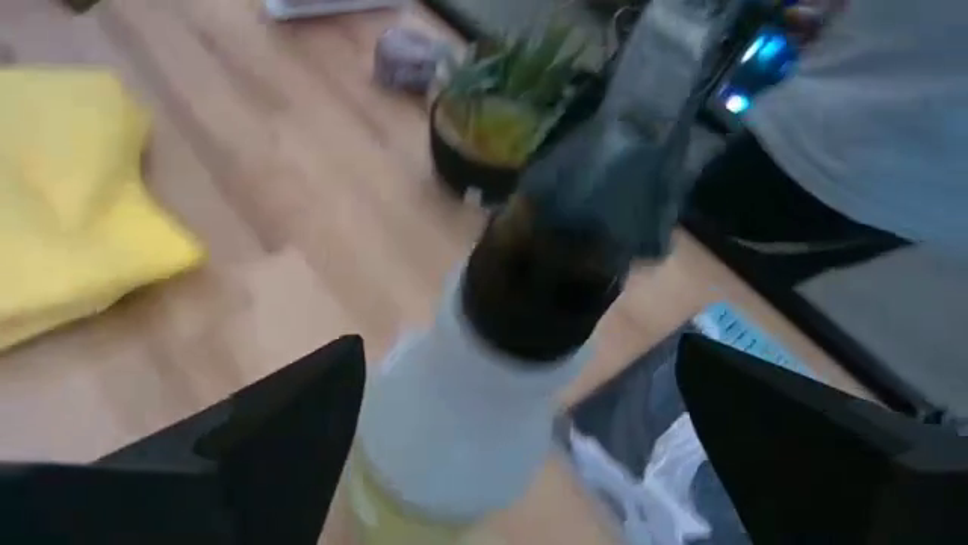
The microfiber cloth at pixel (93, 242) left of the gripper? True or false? true
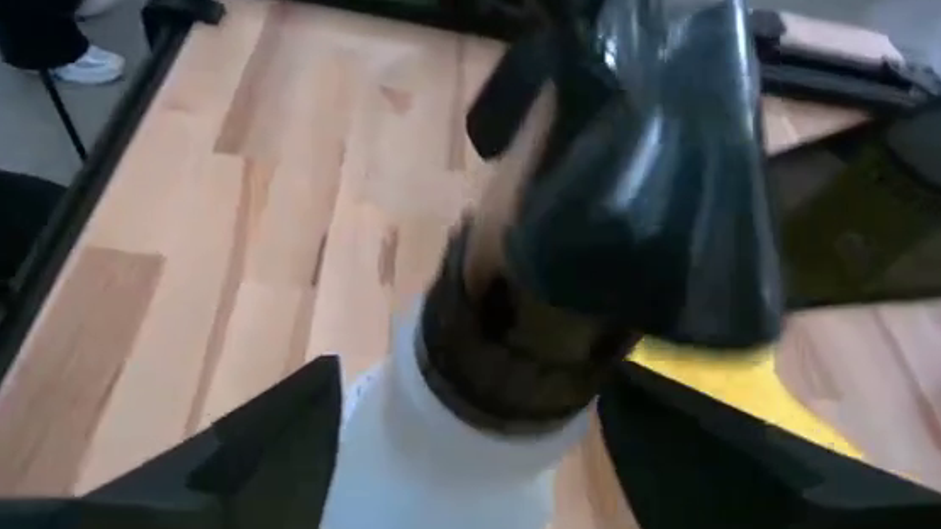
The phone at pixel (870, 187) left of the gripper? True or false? false
